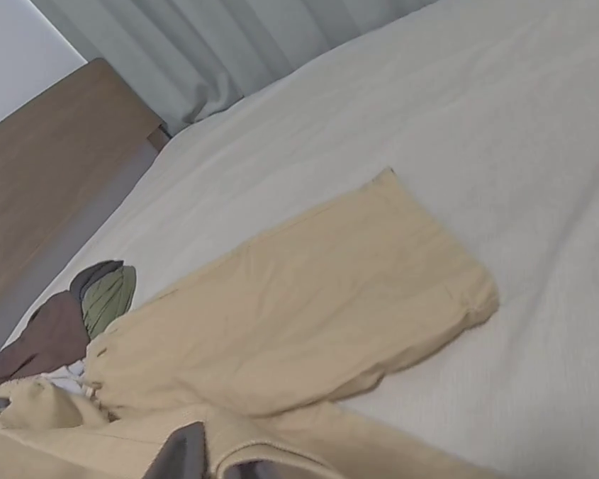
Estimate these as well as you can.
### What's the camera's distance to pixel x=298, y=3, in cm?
about 103.7 cm

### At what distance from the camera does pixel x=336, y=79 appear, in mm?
about 839 mm

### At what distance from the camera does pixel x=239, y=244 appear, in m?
about 0.483 m

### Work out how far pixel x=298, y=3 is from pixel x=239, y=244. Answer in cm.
about 92.5 cm

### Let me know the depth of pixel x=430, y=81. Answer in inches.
about 22.2 in

